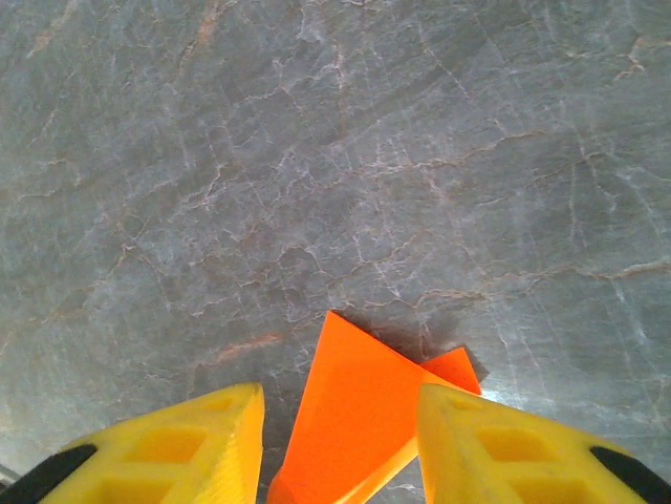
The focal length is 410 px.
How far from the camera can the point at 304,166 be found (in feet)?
0.645

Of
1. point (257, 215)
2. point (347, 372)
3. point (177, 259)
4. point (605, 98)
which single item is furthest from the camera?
point (177, 259)

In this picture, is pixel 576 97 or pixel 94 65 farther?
pixel 94 65

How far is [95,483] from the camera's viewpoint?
56 millimetres

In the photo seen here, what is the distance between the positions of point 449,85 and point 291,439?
0.180 meters

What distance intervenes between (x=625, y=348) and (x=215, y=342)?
0.673 ft

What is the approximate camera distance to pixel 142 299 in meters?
0.277

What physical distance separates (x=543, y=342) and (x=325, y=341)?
0.097 meters

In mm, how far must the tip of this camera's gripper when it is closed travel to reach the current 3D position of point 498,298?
94

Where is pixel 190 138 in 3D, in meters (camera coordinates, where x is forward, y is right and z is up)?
(0.231, -0.085, 0.063)

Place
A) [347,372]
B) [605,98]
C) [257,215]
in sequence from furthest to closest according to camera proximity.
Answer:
1. [257,215]
2. [347,372]
3. [605,98]

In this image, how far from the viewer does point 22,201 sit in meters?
0.338

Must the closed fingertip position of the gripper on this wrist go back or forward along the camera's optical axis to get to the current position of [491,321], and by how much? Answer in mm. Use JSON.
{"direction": "forward", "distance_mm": 71}

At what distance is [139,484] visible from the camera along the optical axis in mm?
59

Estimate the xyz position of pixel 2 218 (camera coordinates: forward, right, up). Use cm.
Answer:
(36.2, -30.0, 2.6)

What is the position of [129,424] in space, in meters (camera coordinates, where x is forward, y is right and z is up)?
(0.071, -0.037, -0.031)

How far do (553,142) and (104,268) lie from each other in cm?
29.2

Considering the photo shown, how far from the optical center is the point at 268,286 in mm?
219

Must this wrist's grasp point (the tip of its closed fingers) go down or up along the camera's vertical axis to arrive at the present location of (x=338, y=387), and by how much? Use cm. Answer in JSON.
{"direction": "down", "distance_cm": 3.0}

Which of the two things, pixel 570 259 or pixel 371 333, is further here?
pixel 371 333

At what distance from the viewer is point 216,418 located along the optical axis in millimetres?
73

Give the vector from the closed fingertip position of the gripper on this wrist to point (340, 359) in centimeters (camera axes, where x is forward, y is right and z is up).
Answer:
(10.0, 0.0, -1.7)

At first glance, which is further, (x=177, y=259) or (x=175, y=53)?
(x=177, y=259)

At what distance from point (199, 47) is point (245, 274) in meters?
0.124

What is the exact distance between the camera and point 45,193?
1.045ft

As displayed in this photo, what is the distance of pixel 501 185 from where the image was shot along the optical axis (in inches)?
6.09

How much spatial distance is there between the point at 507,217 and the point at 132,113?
0.228m
